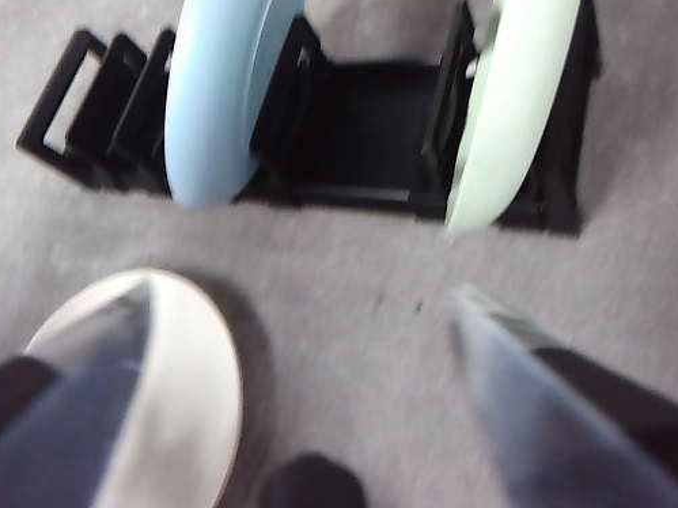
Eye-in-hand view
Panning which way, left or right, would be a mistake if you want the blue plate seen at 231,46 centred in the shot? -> Right.
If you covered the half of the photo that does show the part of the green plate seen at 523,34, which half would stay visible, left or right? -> Left.
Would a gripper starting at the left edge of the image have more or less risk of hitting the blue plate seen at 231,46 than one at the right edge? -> More.
